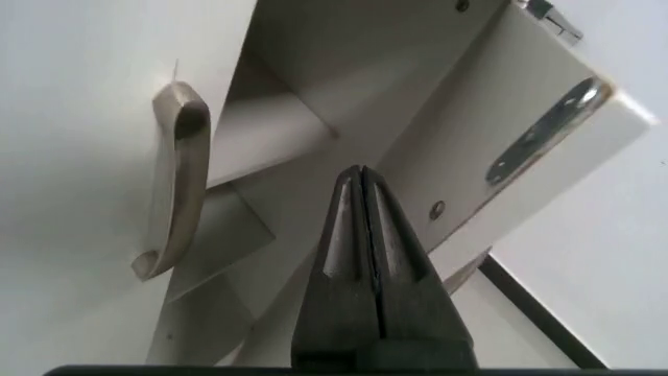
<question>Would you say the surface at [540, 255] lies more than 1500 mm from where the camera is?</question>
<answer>No.</answer>
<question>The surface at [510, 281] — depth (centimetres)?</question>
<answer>Estimated at 108.0 cm.</answer>
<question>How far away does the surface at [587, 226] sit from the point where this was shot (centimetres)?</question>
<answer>Around 95.9 cm.</answer>
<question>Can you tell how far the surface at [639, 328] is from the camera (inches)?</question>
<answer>Roughly 36.1 in.</answer>
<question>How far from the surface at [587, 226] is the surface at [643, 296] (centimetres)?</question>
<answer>Around 22.7 cm.</answer>
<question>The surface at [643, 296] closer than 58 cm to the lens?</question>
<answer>No.</answer>
